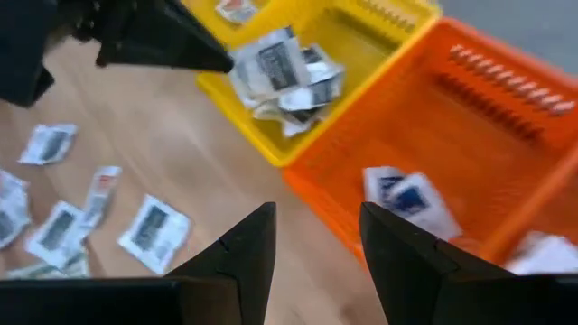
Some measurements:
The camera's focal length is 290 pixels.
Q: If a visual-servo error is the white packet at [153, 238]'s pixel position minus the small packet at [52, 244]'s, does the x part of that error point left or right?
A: right
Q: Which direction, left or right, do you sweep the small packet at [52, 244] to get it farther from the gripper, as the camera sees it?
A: left
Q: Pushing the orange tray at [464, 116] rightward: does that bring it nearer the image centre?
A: no
